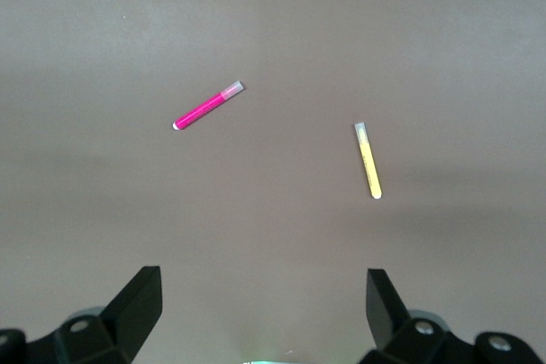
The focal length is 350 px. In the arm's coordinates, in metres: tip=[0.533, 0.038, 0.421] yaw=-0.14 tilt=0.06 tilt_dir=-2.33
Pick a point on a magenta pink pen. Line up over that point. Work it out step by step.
Magenta pink pen: at (235, 88)
Where the gripper would land: (290, 142)
Offset right in the image ≈ -0.089 m
Offset up in the image ≈ 0.089 m
Image right, in the arm's axes = (cos(yaw), sin(yaw)) = (cos(-0.14), sin(-0.14)) = (0.990, -0.140)
Image up, in the arm's axes = (-sin(yaw), cos(yaw)) = (0.140, 0.990)
Move = offset right × image right + offset up × image up = -0.089 × (0.990, -0.140) + 0.089 × (0.140, 0.990) = (-0.076, 0.101) m
Goal = tip + move = (0.533, 0.038) + (-0.076, 0.101) = (0.457, 0.139) m
Length of the move = √((-0.076)² + 0.101²) = 0.126 m
Lined up before moving (within 0.02 m)? 0.126 ≥ 0.02, so no
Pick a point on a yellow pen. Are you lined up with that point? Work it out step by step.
Yellow pen: at (361, 130)
Where the gripper would land: (290, 142)
Offset right in the image ≈ 0.119 m
Offset up in the image ≈ 0.019 m
Image right, in the arm's axes = (cos(yaw), sin(yaw)) = (cos(-0.14), sin(-0.14)) = (0.990, -0.140)
Image up, in the arm's axes = (-sin(yaw), cos(yaw)) = (0.140, 0.990)
Move = offset right × image right + offset up × image up = 0.119 × (0.990, -0.140) + 0.019 × (0.140, 0.990) = (0.120, 0.002) m
Goal = tip + move = (0.533, 0.038) + (0.120, 0.002) = (0.653, 0.040) m
Length of the move = √(0.120² + 0.002²) = 0.120 m
Lined up (within 0.02 m)? 0.120 ≥ 0.02, so no
